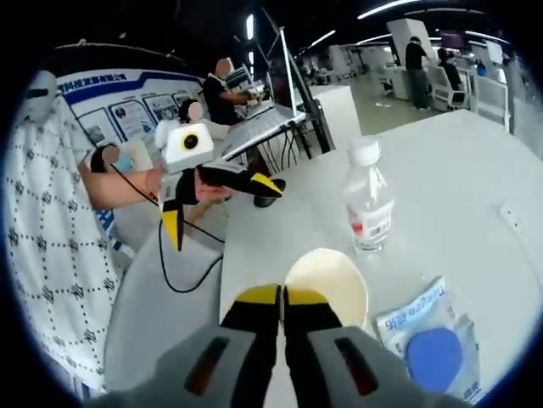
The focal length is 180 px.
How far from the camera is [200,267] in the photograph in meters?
0.325

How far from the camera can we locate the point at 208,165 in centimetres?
25.2

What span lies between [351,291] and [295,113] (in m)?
0.431

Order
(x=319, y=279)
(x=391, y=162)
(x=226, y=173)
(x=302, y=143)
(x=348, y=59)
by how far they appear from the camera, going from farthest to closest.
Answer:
(x=348, y=59) → (x=302, y=143) → (x=391, y=162) → (x=226, y=173) → (x=319, y=279)

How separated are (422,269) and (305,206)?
270mm

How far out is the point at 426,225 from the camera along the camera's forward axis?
0.225 m

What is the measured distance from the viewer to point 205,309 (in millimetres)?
275

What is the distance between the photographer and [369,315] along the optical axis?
17.9cm

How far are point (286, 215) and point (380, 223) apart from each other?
233 mm

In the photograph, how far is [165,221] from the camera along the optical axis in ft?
0.555

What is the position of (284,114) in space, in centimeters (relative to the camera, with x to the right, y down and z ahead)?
(1.6, -28.0, 49.1)

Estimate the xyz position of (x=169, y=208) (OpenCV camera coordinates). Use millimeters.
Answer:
(-126, 2, 176)

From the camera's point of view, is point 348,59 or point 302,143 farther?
point 348,59

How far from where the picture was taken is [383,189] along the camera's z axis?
0.161 metres

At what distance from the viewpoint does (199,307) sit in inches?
10.67

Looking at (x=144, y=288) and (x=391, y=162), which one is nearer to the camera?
(x=144, y=288)

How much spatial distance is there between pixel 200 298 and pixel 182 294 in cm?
3.6
